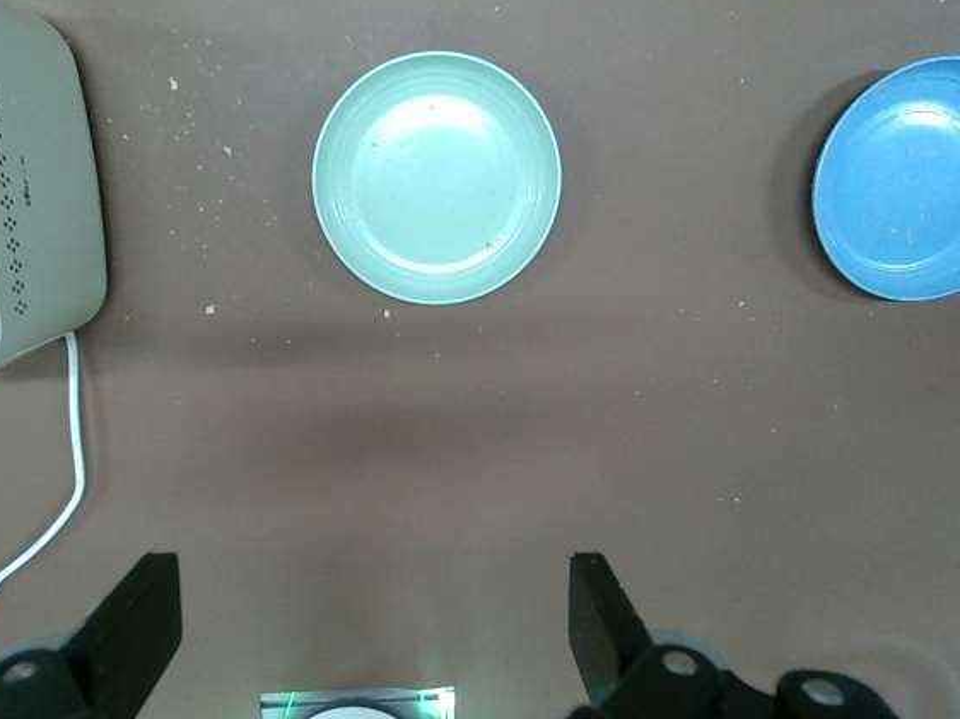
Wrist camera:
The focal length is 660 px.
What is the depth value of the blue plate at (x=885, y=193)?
Its depth is about 554 millimetres.

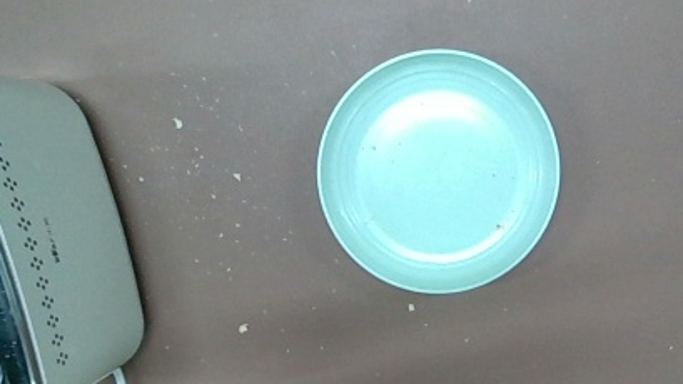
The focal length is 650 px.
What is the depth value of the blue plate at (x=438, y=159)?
Its depth is about 546 millimetres.

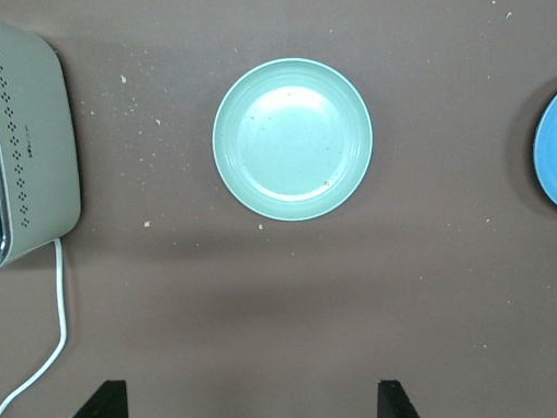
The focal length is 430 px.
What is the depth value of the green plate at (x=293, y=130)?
Its depth is about 542 millimetres.

